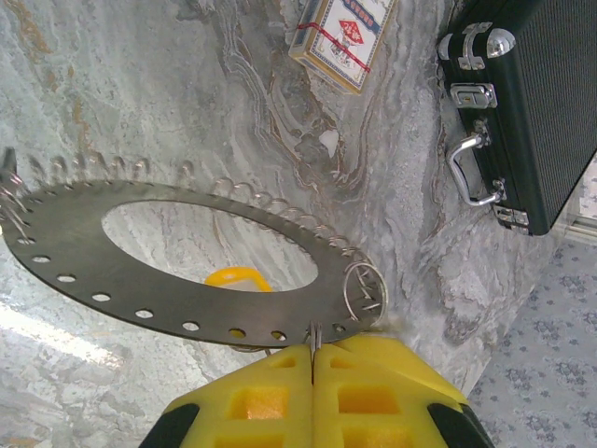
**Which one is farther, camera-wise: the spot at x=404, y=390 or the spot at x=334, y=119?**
The spot at x=334, y=119 is more distant.

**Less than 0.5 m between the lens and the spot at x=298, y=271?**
Yes.

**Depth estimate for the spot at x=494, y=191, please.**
Depth: 0.423 m.

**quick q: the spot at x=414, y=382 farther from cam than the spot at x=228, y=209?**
No.

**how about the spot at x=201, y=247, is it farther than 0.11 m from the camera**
Yes.

